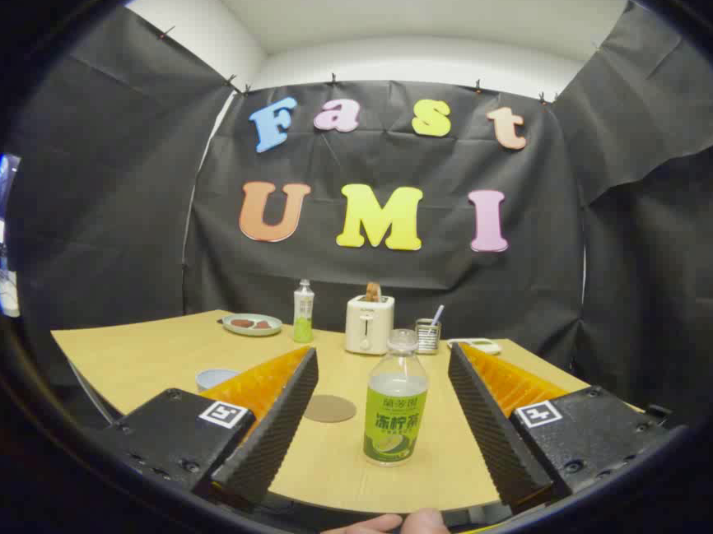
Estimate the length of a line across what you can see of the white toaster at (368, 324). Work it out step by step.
True size ≈ 12.2 cm
Edges: (345, 323), (392, 326)
Size in pixels = √((392 − 345)² + (326 − 323)²) = 47 px
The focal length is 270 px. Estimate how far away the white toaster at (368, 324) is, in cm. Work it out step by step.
Distance = focal length × true size / size in pixels = 270 × 12.2 / 47 = 70.1 cm
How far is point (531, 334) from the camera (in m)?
0.862
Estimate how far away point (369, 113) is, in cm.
111.1
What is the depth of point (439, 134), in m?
1.067
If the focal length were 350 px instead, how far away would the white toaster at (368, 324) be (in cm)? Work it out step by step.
Distance = focal length × true size / size in pixels = 350 × 12.2 / 47 = 90.9 cm
